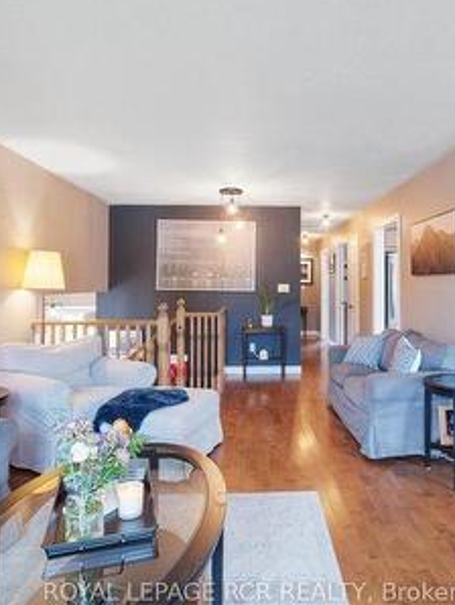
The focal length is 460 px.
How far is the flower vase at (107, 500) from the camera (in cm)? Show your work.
Endpoints: (107, 485), (110, 515)
Real size: about 10.3 cm
Apparent size = sqrt((110 - 107)^2 + (515 - 485)^2) = 30 px
Distance from the camera = focal length * real size / apparent size = 460 * 10.3 / 30 = 157.9 cm
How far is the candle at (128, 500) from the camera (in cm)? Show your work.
Endpoints: (130, 480), (130, 520)
Real size: about 13.9 cm
Apparent size = 520 - 480 = 40 px
Distance from the camera = focal length * real size / apparent size = 460 * 13.9 / 40 = 159.8 cm
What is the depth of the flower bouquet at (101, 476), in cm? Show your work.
Endpoints: (86, 421), (87, 529)
Real size: about 35.0 cm
Apparent size = sqrt((87 - 86)^2 + (529 - 421)^2) = 108 px
Distance from the camera = focal length * real size / apparent size = 460 * 35.0 / 108 = 149.1 cm
